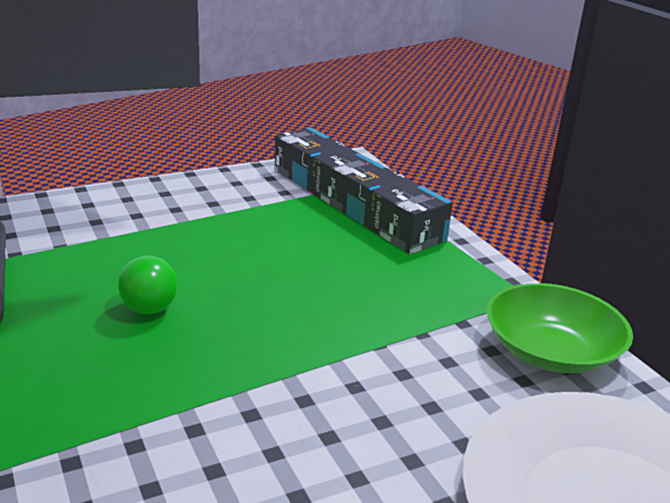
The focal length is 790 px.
400cm: is the surface at column 420, row 170 farther than that from the camera? Return a boolean.
false
100cm: is the box at column 364, row 190 farther than that from the camera? Return a boolean.
false
100cm: is the surface at column 475, row 206 farther than that from the camera? Return a boolean.
true
100cm: is the bowl at column 558, row 327 farther than that from the camera? Return a boolean.
false
